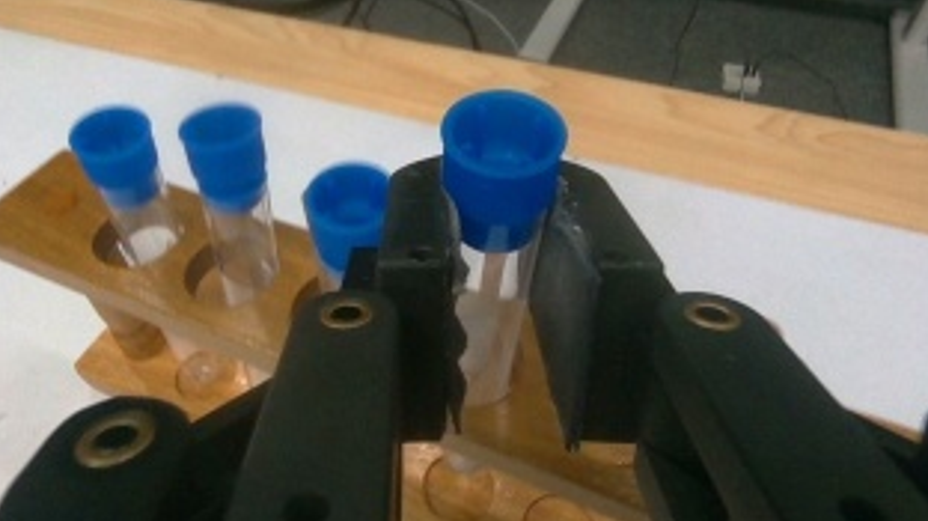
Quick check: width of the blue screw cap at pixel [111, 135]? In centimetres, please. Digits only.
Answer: 1.5
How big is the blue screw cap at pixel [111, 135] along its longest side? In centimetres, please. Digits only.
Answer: 2.1
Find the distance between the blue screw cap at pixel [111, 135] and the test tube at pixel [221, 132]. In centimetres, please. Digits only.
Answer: 2.6
